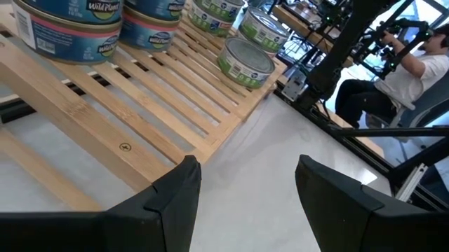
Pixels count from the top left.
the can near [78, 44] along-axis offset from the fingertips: 11.1 cm
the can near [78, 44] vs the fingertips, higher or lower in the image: higher
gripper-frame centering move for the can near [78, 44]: 13.9 cm left / 5.7 cm up
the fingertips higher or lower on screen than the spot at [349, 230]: higher
